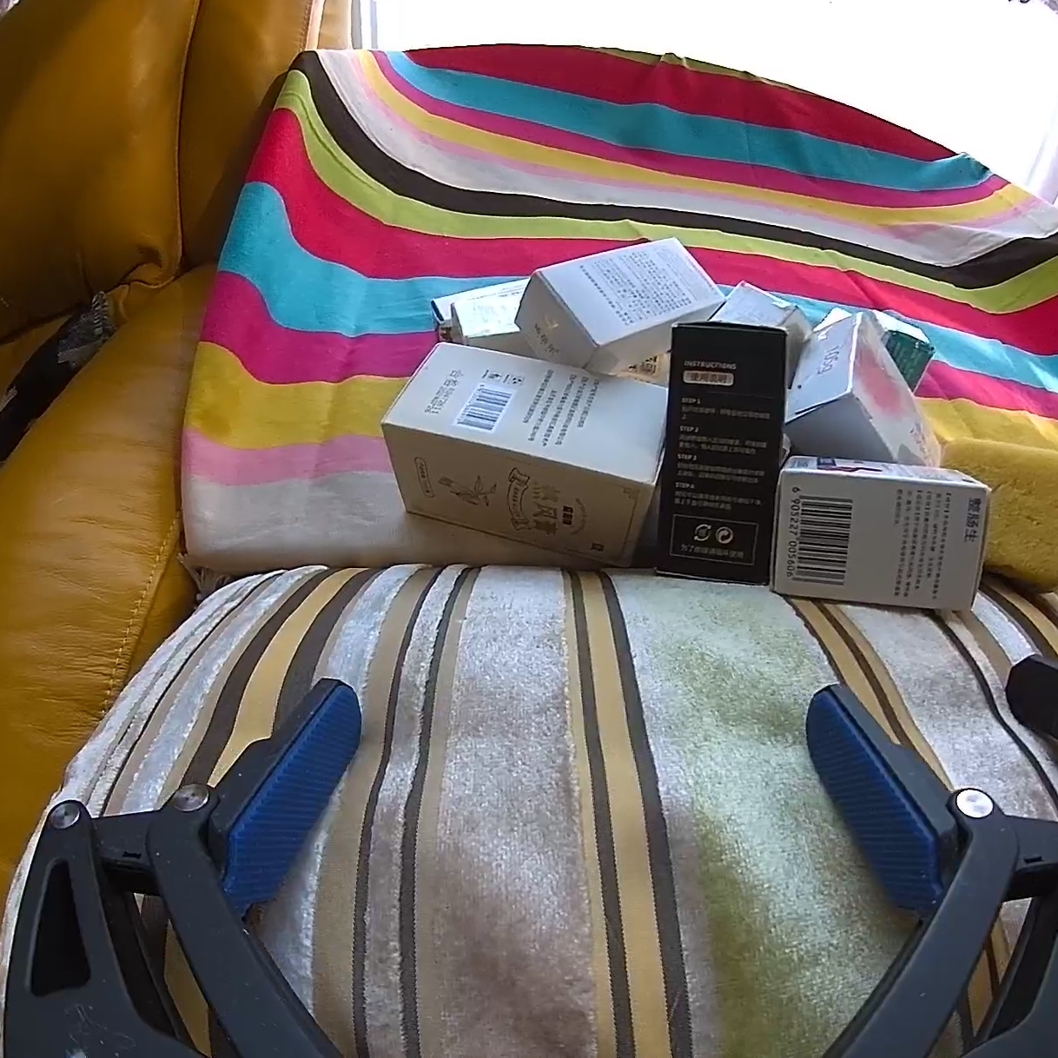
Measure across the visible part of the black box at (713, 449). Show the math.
Physical span ≈ 3.8 cm
Edge pixels: (663, 445), (782, 456)
Apparent span = √((782 - 663)² + (456 - 445)²) = 120 px
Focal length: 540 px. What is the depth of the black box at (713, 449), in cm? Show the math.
Distance from the camera = focal length · physical span / apparent span = 540 · 3.8 / 120 = 17.1 cm
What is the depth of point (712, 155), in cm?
51.5
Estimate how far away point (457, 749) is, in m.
0.098
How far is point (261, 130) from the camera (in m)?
0.248
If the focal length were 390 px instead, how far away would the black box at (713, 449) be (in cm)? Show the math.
Distance from the camera = focal length · physical span / apparent span = 390 · 3.8 / 120 = 12.3 cm
